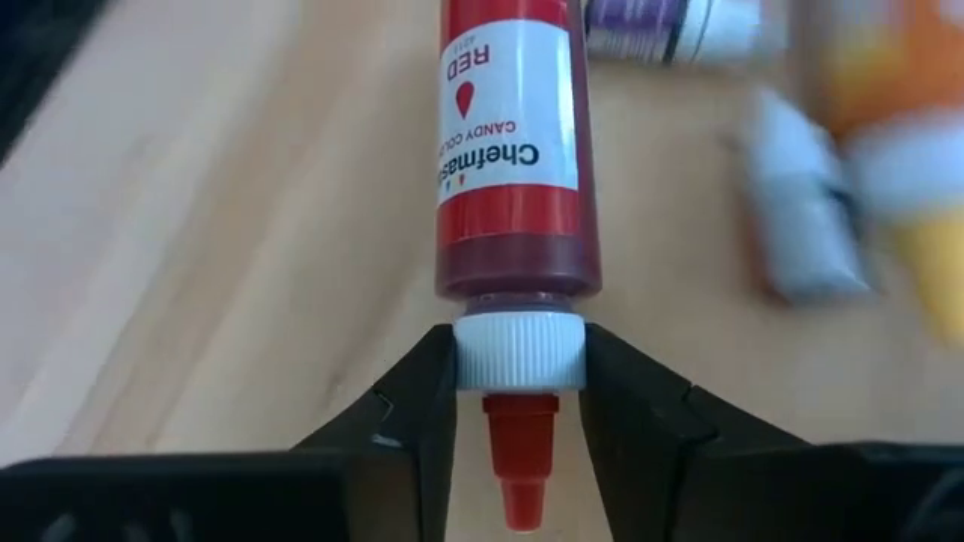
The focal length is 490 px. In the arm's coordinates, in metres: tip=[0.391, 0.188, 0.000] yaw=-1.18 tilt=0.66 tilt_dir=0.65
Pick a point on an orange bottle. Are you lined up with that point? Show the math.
Orange bottle: pixel (904, 137)
Spot straight below the gripper: (527, 354)
Offset right in the image ≈ 0.074 m
Offset up in the image ≈ 0.037 m
Image right, in the arm's axes = (cos(yaw), sin(yaw)) = (cos(-1.18), sin(-1.18)) = (0.381, -0.925)
Image up, in the arm's axes = (-sin(yaw), cos(yaw)) = (0.925, 0.381)
Move = offset right · image right + offset up · image up = 0.074 · (0.381, -0.925) + 0.037 · (0.925, 0.381) = (0.062, -0.054) m
Target = tip + move = (0.391, 0.188) + (0.062, -0.054) = (0.453, 0.134) m
Distance to move = √(0.062² + (-0.054)²) = 0.082 m
Lined up (within 0.02 m)? 0.082 ≥ 0.02, so no
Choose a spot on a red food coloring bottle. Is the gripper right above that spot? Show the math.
Red food coloring bottle: pixel (512, 167)
Spot straight below the gripper: (527, 354)
Offset right in the image ≈ 0.001 m
Offset up in the image ≈ 0.033 m
Image right, in the arm's axes = (cos(yaw), sin(yaw)) = (cos(-1.18), sin(-1.18)) = (0.381, -0.925)
Image up, in the arm's axes = (-sin(yaw), cos(yaw)) = (0.925, 0.381)
Move = offset right · image right + offset up · image up = 0.001 · (0.381, -0.925) + 0.033 · (0.925, 0.381) = (0.031, 0.012) m
Target = tip + move = (0.391, 0.188) + (0.031, 0.012) = (0.422, 0.200) m
Distance to move = √(0.031² + 0.012²) = 0.033 m
Lined up (within 0.02 m)? 0.033 ≥ 0.02, so no
